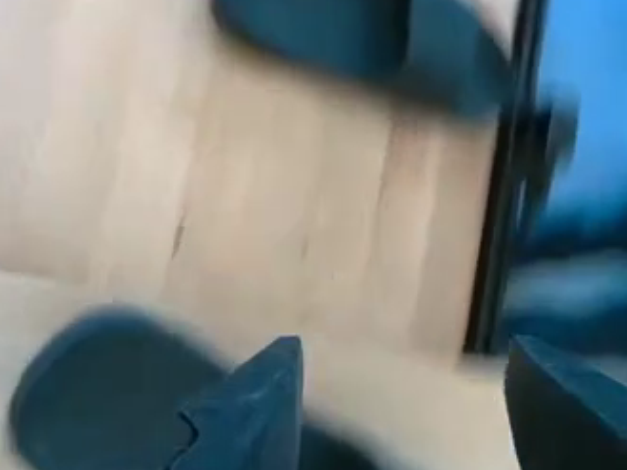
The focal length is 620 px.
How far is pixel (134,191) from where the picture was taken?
about 42.2 cm
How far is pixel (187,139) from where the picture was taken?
about 43.7 cm
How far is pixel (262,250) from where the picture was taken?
about 45.1 cm
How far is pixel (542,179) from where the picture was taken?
about 53.1 cm
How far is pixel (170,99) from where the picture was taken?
about 43.5 cm
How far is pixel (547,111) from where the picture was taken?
about 51.5 cm
